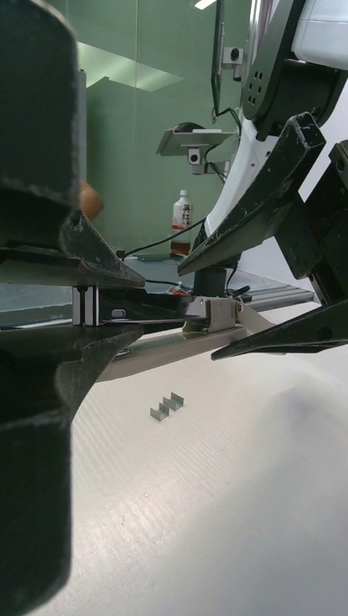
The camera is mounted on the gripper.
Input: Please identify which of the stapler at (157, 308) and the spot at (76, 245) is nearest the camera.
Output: the spot at (76, 245)
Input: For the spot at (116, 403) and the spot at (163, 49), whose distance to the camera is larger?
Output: the spot at (163, 49)
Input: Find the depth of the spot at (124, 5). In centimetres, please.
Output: roughly 123.3 cm
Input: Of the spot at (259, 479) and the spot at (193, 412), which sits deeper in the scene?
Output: the spot at (193, 412)
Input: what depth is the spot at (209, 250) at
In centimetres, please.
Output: roughly 21.2 cm
